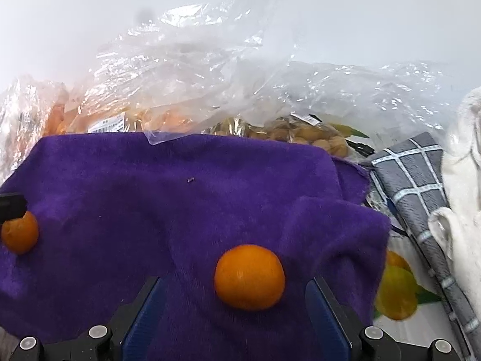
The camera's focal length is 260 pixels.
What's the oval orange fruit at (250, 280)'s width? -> 41 millimeters
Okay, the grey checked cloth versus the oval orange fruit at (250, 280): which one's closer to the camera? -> the oval orange fruit
